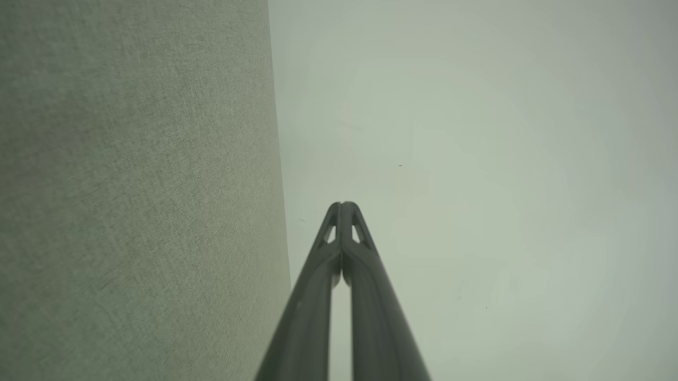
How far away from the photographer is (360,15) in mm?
475

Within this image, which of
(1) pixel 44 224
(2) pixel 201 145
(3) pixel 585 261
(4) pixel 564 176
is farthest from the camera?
(3) pixel 585 261

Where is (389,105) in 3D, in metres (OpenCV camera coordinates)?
(0.112, -0.163, 0.544)

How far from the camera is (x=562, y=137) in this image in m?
0.522

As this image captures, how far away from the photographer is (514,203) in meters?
0.607

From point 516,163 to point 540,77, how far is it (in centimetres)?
18.0

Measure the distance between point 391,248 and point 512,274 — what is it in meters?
0.321

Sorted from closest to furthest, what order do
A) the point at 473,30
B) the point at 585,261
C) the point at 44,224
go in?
the point at 44,224 → the point at 473,30 → the point at 585,261

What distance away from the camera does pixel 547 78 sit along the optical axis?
1.592 ft

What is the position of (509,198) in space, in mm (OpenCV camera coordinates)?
(409, 34, 605)

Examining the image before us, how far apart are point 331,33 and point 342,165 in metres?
0.277

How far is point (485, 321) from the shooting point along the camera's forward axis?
0.737 m

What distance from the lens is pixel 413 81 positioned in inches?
20.40

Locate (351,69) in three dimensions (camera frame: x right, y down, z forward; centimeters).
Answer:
(3.2, -22.8, 51.9)

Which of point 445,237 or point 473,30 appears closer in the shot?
point 473,30

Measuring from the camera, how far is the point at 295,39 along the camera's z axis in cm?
50.4

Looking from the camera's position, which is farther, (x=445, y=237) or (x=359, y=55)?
(x=445, y=237)

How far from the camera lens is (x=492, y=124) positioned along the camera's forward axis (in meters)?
0.540

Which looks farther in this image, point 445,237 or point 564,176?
point 445,237

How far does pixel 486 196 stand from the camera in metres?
0.612

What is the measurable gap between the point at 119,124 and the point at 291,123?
0.482 metres

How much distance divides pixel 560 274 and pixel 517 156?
365 mm

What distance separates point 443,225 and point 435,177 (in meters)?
0.139
